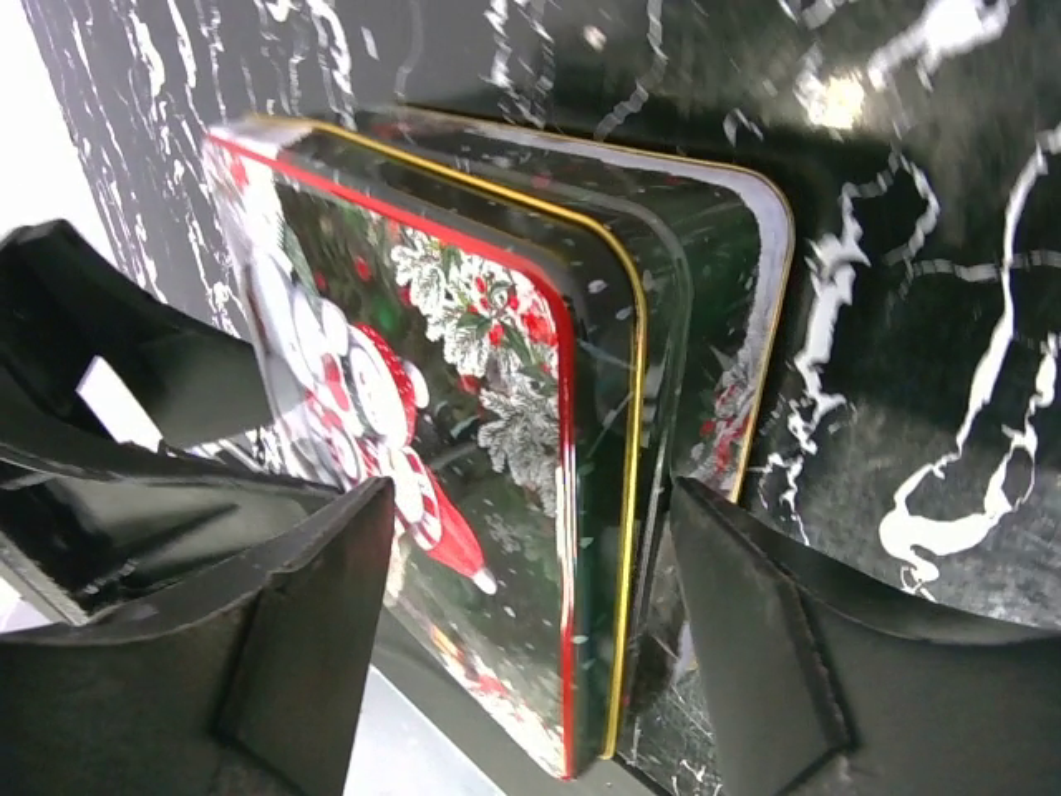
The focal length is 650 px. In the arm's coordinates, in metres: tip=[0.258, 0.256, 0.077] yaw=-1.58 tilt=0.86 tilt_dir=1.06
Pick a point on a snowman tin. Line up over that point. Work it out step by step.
Snowman tin: at (436, 349)
Where the gripper would land: (529, 489)
Gap right in the image ≈ -0.023 m
Gap up in the image ≈ 0.030 m
Image right, in the arm's axes = (cos(yaw), sin(yaw)) = (cos(-1.58), sin(-1.58)) = (-0.009, -1.000)
Image up, in the arm's axes = (-sin(yaw), cos(yaw)) = (1.000, -0.009)
Move = gap right × image right + gap up × image up = -0.023 × (-0.009, -1.000) + 0.030 × (1.000, -0.009) = (0.030, 0.023) m
Goal = tip + move = (0.258, 0.256) + (0.030, 0.023) = (0.288, 0.279) m
Length of the move = √(0.030² + 0.023²) = 0.038 m
Already lined up (within 0.02 m)? 0.038 ≥ 0.02, so no
